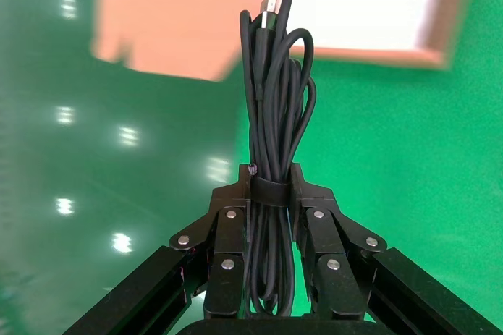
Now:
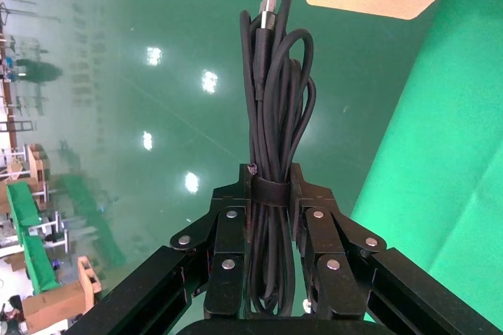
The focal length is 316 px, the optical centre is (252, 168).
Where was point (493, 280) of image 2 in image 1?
hidden
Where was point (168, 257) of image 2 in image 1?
on the gripper
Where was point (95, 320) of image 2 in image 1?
on the gripper
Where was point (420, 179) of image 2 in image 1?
hidden
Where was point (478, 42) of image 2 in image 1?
hidden
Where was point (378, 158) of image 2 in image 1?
hidden
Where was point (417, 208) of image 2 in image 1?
hidden
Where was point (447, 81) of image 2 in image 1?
hidden
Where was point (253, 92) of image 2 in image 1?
on the gripper
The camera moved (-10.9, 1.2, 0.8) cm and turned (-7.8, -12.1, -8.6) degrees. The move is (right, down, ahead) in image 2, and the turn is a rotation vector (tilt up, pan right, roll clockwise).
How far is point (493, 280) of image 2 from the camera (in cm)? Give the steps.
In image 1: hidden, so can't triangulate
Depth: about 34.3 cm
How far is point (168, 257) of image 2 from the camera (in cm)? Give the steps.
In image 1: it moves with the camera, so can't triangulate
Depth: about 10.1 cm
